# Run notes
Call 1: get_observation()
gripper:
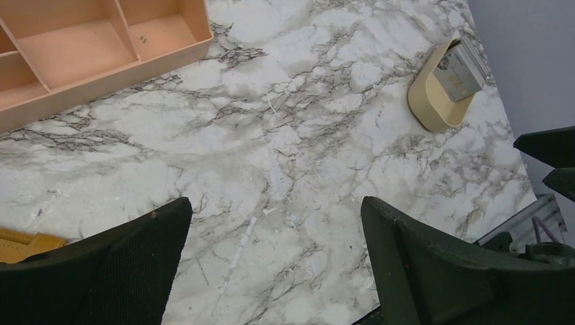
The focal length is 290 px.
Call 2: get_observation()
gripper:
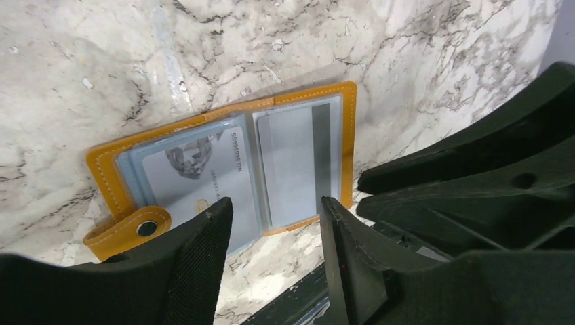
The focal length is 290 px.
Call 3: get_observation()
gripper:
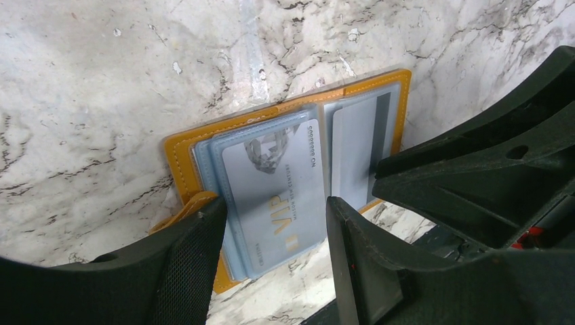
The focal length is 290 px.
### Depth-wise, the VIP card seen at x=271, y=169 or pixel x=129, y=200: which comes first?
pixel x=129, y=200

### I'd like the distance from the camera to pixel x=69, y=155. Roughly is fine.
11 cm

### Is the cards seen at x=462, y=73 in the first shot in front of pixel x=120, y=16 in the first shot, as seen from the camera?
nope

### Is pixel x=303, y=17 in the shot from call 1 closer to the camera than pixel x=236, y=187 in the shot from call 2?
nope

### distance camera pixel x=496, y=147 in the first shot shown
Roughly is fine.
61 cm

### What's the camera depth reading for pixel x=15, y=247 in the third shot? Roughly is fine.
11 cm

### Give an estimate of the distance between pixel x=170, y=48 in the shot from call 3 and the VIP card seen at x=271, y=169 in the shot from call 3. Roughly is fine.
7 cm

